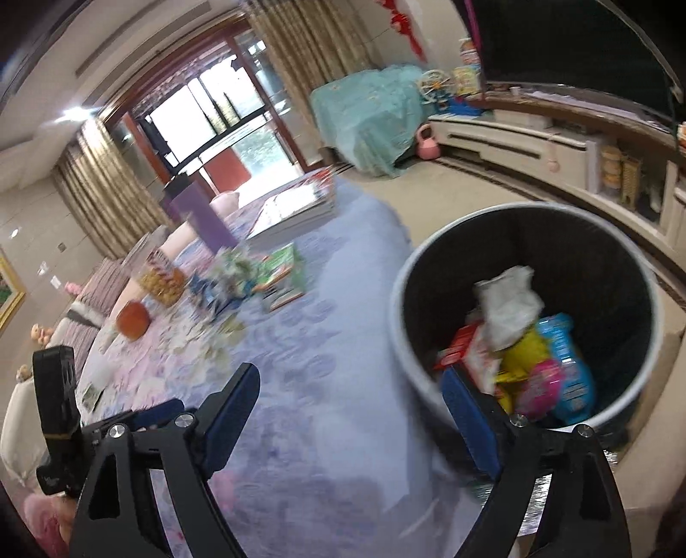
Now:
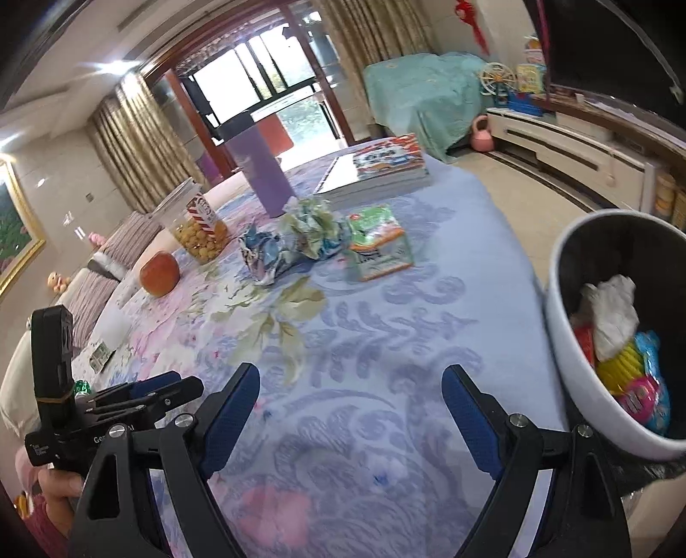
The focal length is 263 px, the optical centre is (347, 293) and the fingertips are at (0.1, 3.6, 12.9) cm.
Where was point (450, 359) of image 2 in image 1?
[315, 363]
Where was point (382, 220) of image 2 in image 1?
[283, 260]
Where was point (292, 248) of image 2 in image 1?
[225, 290]
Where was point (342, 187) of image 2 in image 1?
[267, 229]
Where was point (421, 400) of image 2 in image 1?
[300, 395]
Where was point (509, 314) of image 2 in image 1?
[363, 324]
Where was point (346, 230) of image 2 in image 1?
[260, 271]
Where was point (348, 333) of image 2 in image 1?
[258, 352]
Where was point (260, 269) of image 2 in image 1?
[204, 309]
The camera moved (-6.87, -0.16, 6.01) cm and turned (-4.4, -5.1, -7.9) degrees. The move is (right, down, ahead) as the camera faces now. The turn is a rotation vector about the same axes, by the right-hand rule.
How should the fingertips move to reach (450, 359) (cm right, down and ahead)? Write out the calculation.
Same point in image 1: (315, 363)
Lens distortion: too large to triangulate
Depth by eye ≈ 13.5 cm
Right of the camera ≈ 5.8 cm
Down from the camera ≈ 3.7 cm
Offset = (right, down, depth) − fingertips = (5.8, 3.7, 13.5) − (0.1, 3.6, 12.9) = (5.7, 0.1, 0.6) cm
Between the fingers? no
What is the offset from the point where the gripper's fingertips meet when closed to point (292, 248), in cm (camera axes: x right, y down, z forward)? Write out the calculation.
Same point in image 1: (225, 290)
Lens distortion: too large to triangulate
Depth by eye ≈ 25.4 cm
Right of the camera ≈ -5.4 cm
Down from the camera ≈ -4.5 cm
Offset = (right, down, depth) − fingertips = (-5.4, -4.5, 25.4) − (0.1, 3.6, 12.9) = (-5.5, -8.1, 12.5) cm
Between the fingers? no
